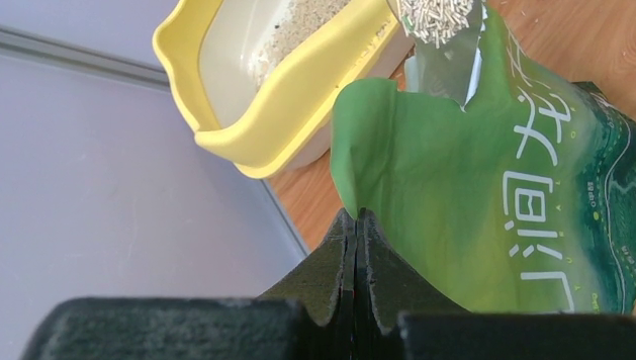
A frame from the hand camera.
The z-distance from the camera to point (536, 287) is 19.8 centimetres.
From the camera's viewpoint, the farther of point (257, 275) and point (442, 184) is point (257, 275).
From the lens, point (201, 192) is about 65.1 centimetres away.
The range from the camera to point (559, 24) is 37.8 centimetres.
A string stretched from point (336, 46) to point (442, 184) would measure 27.8 centimetres.
